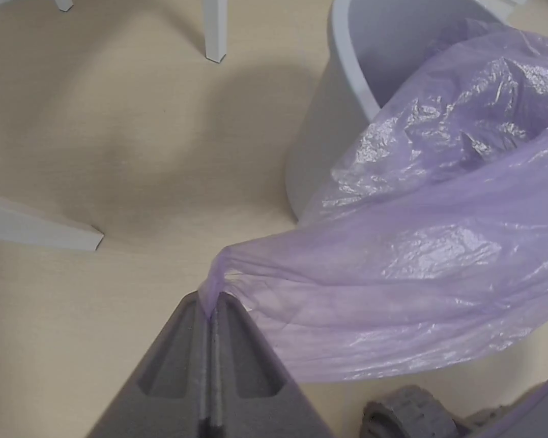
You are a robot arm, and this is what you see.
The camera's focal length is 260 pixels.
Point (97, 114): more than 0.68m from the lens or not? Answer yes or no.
no
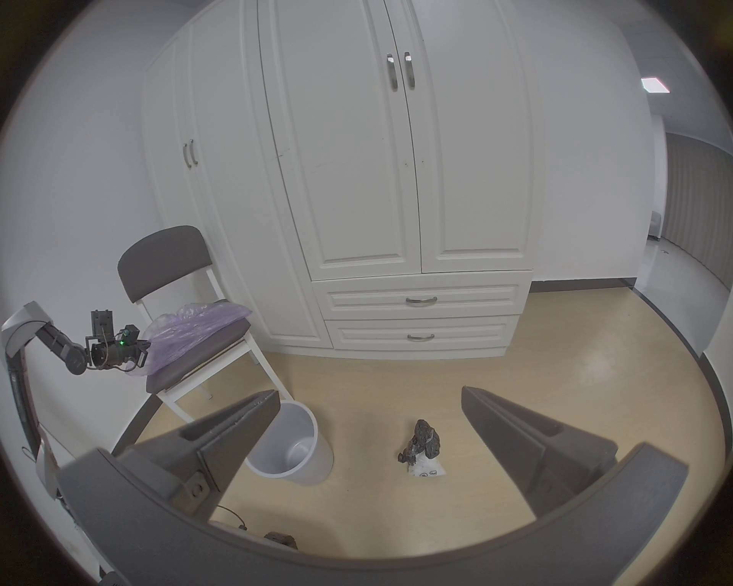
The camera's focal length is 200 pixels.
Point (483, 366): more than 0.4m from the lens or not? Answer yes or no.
yes
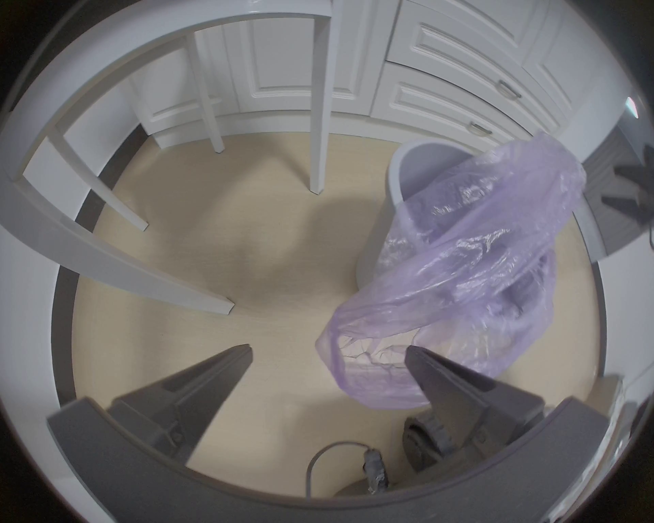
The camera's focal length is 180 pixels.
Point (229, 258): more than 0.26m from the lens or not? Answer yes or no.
yes
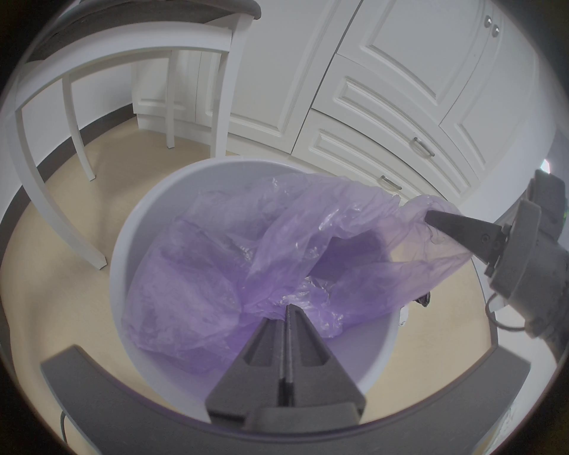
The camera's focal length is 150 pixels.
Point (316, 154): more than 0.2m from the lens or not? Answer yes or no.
yes
